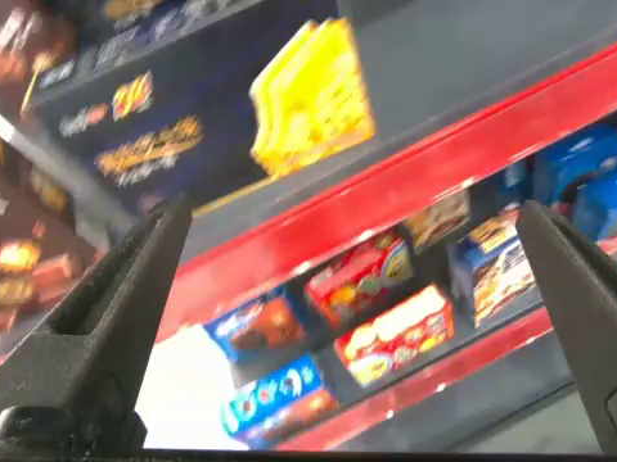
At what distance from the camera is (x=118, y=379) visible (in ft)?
0.275

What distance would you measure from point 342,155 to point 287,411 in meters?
0.358

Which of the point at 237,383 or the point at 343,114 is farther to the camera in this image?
the point at 237,383

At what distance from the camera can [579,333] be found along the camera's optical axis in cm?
9.3

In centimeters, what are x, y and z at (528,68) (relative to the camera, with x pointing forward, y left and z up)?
(25.1, -13.4, 9.9)

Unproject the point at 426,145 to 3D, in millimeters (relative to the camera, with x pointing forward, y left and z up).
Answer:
(249, -70, 51)

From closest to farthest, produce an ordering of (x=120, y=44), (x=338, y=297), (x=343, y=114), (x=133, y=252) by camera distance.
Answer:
(x=133, y=252) → (x=120, y=44) → (x=343, y=114) → (x=338, y=297)

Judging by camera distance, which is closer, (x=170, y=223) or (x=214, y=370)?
(x=170, y=223)

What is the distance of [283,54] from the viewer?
208mm

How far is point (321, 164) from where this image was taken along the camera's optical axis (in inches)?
10.18

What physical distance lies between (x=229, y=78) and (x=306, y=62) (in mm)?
40

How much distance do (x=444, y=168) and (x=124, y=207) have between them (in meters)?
0.194

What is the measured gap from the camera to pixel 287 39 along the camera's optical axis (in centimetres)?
20.3

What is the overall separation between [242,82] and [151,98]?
0.148 ft

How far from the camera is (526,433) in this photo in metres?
0.818

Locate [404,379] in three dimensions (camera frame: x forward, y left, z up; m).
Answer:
(0.547, -0.126, -0.195)

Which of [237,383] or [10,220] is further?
[237,383]

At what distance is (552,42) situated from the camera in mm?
259

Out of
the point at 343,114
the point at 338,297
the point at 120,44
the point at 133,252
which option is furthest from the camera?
the point at 338,297

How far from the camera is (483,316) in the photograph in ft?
1.783

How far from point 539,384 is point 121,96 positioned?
91.9cm

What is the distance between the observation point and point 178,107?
0.703 ft

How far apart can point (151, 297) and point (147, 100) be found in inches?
5.53
